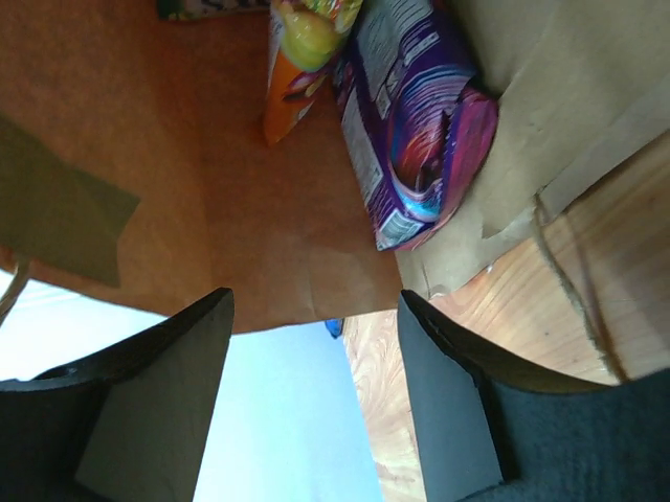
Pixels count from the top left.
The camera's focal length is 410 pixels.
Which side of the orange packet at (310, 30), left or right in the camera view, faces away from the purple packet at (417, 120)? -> Left
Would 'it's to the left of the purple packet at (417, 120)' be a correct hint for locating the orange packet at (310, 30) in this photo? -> Yes
